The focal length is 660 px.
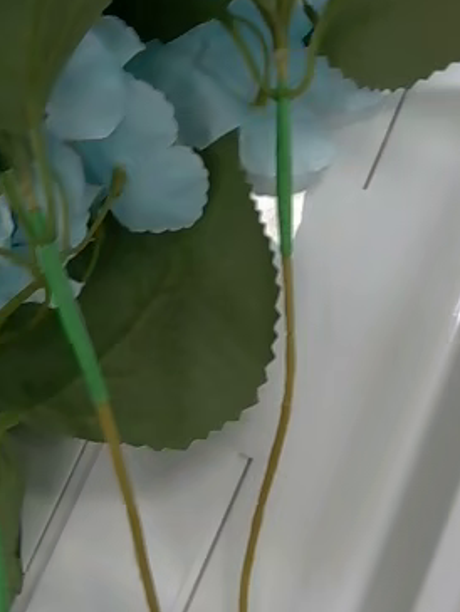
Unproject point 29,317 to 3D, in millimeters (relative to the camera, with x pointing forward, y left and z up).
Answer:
(177, 54, -3)

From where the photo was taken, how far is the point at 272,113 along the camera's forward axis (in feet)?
0.737

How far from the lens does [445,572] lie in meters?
0.191

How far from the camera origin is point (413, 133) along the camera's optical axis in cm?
24.8

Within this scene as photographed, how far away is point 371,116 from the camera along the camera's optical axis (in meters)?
0.246

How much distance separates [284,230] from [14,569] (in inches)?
5.27

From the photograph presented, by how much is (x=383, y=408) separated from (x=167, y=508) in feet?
0.266

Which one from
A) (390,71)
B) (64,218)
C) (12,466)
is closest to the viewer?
(64,218)

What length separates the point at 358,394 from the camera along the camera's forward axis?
0.226 meters

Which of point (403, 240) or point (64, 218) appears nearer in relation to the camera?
point (64, 218)

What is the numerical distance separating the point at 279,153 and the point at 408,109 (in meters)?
0.066

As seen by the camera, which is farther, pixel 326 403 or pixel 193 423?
pixel 326 403

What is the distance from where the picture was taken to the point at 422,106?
0.251 meters

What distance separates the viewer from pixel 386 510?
0.722 ft

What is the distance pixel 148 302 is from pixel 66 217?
0.040m

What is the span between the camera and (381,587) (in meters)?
0.208

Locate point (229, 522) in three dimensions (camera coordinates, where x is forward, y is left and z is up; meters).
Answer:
(0.211, 0.000, -0.071)

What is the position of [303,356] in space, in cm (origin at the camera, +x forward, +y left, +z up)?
(22.5, -2.5, -1.7)

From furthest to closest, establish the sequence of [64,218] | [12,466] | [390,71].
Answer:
[390,71], [12,466], [64,218]

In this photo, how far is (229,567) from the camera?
0.208m

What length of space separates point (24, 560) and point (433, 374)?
0.150 m

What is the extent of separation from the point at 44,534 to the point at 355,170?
6.43 inches

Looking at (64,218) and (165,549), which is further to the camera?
(165,549)
